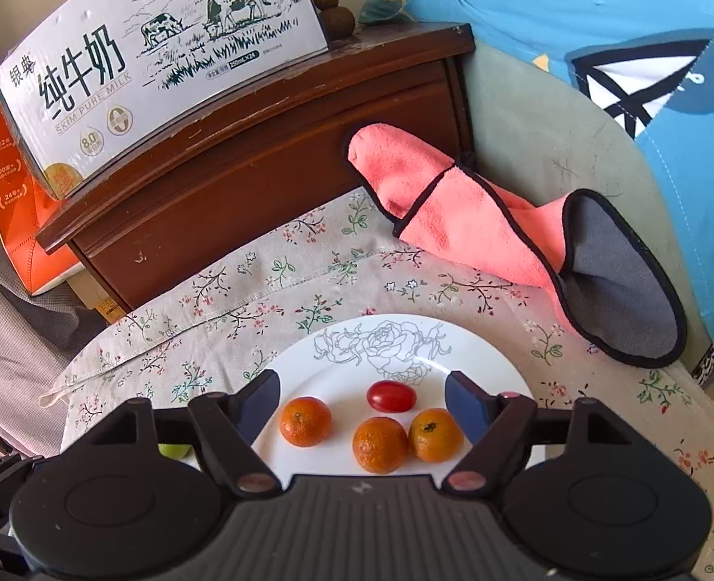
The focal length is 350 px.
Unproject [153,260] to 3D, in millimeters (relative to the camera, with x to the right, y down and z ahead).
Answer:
(-226, -33, 353)

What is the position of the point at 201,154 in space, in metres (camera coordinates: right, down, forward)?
(-0.147, -0.129, 0.299)

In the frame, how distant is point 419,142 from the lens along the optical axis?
321 mm

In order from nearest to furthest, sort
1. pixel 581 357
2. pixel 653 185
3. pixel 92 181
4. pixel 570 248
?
pixel 653 185, pixel 581 357, pixel 570 248, pixel 92 181

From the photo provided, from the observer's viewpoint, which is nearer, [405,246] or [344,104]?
[344,104]

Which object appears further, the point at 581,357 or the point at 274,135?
the point at 274,135

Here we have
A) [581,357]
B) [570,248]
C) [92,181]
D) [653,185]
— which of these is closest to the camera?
[653,185]

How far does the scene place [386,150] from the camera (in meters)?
0.316

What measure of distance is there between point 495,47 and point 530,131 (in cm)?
8.6

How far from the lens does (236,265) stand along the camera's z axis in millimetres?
348

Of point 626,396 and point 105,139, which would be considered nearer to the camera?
point 626,396

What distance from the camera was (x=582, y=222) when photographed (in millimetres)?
238

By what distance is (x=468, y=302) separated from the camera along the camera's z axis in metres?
0.278

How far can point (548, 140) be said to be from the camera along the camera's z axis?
25.6 centimetres

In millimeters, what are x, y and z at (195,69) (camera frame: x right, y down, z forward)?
(-164, -223, 286)

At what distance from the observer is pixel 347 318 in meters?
0.305

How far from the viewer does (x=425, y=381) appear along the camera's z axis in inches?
9.24

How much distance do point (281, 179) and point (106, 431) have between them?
1.031ft

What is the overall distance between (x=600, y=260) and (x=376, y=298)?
18.9cm

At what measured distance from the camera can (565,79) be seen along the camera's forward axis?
0.192 m

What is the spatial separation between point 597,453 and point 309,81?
32.2 centimetres

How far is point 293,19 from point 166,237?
0.867ft

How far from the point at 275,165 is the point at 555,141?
0.259 m
